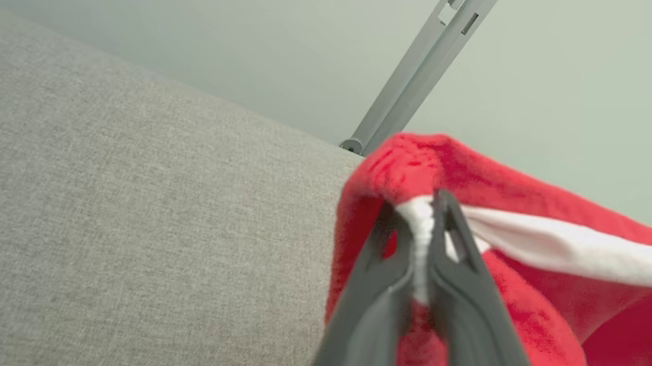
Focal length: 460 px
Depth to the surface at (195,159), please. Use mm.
About 298mm.
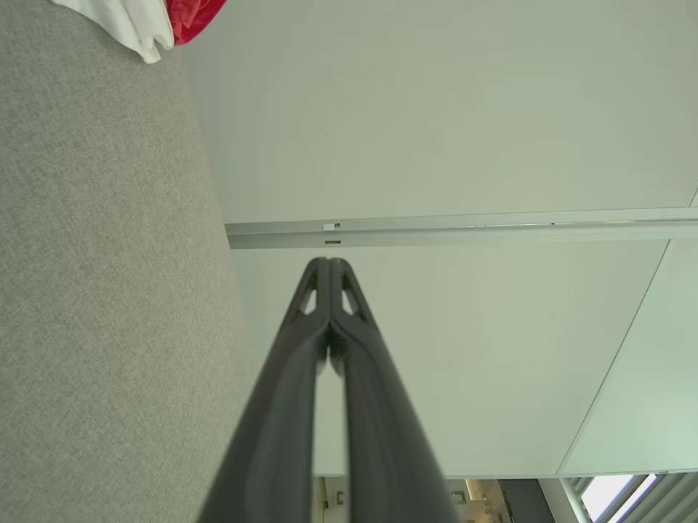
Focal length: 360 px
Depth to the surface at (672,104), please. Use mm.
About 618mm.
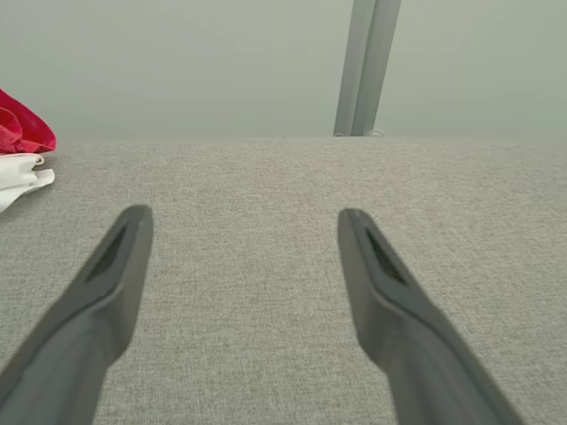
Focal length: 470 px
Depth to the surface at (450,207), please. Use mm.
About 358mm.
